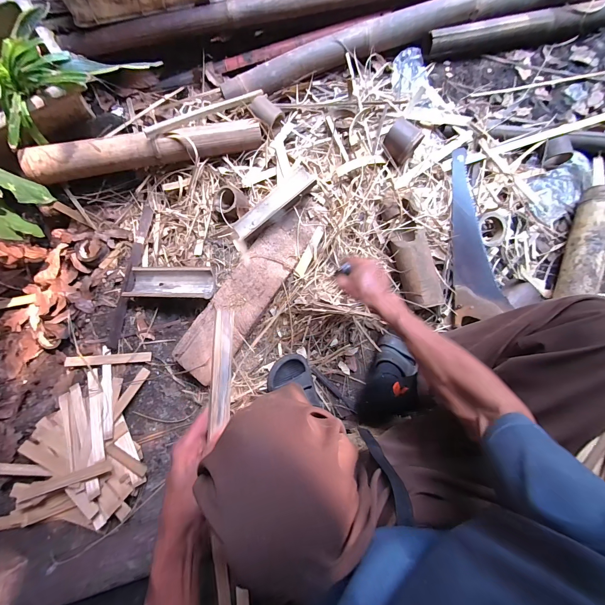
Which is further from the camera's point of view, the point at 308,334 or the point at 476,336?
the point at 308,334

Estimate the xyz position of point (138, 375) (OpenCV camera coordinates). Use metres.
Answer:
(-0.411, 0.183, 0.712)

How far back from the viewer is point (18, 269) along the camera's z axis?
816mm

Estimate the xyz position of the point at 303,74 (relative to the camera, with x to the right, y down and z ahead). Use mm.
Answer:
(3, -644, 804)

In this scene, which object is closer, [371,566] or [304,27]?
[371,566]

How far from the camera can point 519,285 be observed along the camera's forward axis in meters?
0.665

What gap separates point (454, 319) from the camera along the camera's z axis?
69.8 centimetres

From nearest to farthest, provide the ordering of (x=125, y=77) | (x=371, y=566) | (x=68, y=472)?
(x=371, y=566), (x=68, y=472), (x=125, y=77)

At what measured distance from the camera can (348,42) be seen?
774mm

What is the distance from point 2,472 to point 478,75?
1657mm

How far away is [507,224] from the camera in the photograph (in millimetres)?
722

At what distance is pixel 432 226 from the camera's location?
2.369 feet

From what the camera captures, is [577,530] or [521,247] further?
[521,247]

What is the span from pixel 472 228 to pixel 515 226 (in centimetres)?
15.4

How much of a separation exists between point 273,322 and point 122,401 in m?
0.415

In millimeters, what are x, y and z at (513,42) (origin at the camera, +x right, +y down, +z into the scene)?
(628, -774, 845)

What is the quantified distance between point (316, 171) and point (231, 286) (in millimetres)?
378

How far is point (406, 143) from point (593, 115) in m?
0.590

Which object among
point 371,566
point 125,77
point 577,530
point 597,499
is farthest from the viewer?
point 125,77

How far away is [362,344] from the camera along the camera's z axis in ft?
2.437

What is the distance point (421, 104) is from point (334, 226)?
450 mm

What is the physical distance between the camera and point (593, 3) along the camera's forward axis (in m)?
0.789

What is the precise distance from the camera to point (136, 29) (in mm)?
751
